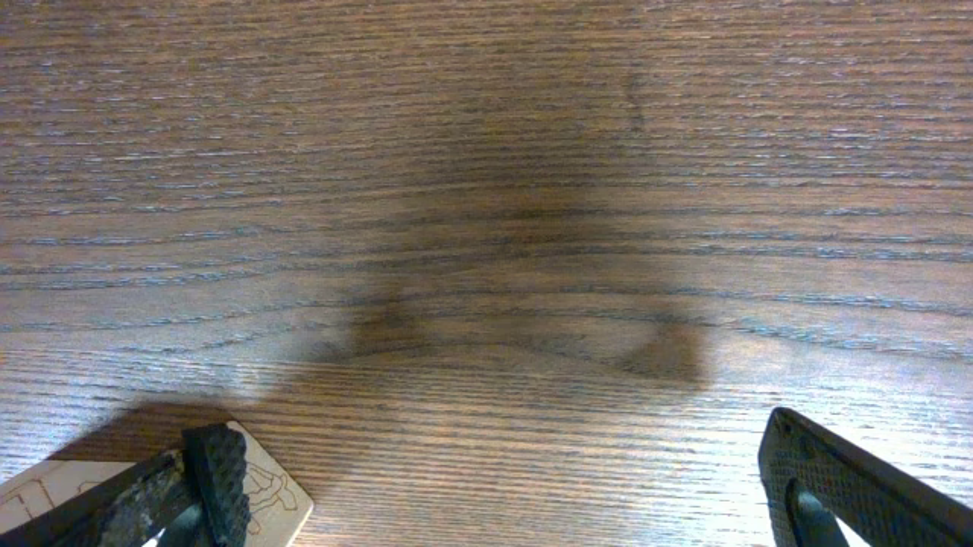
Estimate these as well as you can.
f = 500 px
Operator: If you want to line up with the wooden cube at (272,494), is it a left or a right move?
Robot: left
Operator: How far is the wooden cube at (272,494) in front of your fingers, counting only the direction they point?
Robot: 11 millimeters
